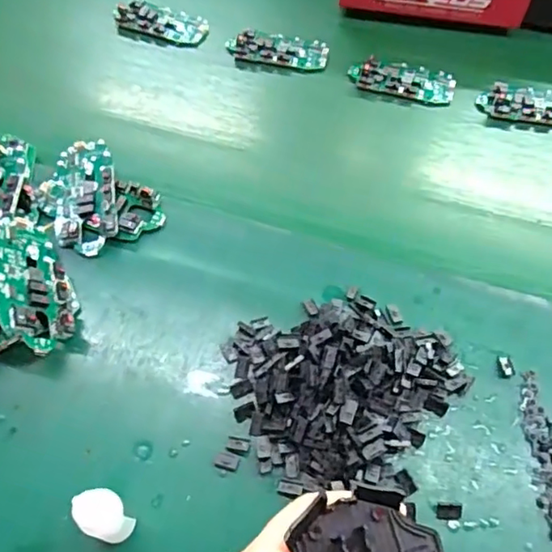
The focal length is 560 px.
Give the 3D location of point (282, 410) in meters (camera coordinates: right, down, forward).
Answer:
(0.004, 0.082, 0.340)

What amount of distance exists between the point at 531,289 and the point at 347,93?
24.6cm

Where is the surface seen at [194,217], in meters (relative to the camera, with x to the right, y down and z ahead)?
(-0.062, -0.045, 0.430)

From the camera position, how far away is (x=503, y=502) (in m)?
0.33

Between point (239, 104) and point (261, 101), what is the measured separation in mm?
21

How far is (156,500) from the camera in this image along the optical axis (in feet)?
1.05

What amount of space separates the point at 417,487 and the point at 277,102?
354 millimetres

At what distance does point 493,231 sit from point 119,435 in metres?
0.31

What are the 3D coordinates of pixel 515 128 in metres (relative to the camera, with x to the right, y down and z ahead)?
(0.217, -0.134, 0.508)

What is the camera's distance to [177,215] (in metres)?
0.43

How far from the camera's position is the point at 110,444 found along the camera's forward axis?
0.34m

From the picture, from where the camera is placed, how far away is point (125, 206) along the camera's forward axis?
0.42 m

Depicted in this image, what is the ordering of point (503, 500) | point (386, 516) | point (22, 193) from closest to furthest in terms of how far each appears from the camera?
point (386, 516)
point (503, 500)
point (22, 193)

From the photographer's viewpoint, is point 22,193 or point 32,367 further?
point 22,193

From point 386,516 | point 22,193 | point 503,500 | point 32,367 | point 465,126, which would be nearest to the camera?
point 386,516

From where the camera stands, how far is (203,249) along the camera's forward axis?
413mm

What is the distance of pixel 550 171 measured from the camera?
0.48 m

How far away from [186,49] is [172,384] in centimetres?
35.8

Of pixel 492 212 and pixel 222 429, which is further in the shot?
pixel 492 212

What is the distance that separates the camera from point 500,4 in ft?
1.80

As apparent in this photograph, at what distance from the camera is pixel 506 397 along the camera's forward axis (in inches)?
14.10

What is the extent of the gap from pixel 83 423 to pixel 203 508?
0.09m

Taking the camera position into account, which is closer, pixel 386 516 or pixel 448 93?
pixel 386 516
